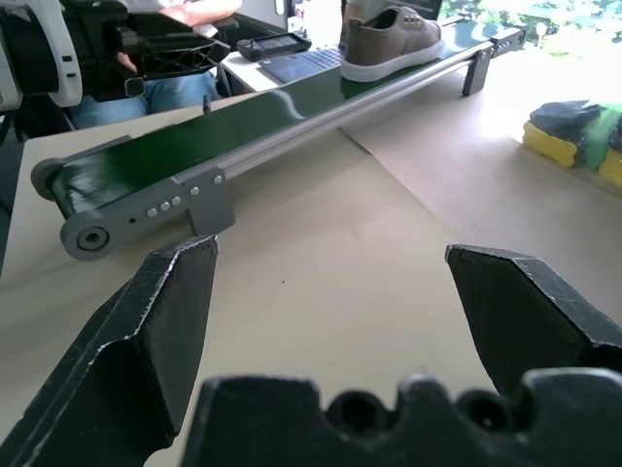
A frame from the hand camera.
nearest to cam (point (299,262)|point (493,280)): point (493,280)
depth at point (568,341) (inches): 2.4
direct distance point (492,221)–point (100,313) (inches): 14.9
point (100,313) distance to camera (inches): 2.5
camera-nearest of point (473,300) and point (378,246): point (473,300)
